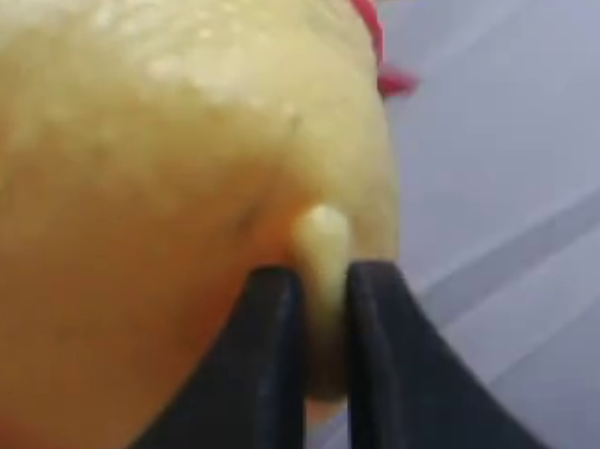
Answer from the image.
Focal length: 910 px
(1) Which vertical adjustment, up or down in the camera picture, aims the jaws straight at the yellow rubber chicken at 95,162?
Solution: up
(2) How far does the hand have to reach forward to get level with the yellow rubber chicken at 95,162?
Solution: approximately 0.7 cm
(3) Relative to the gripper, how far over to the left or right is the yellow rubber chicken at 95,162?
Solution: left 3.0 cm
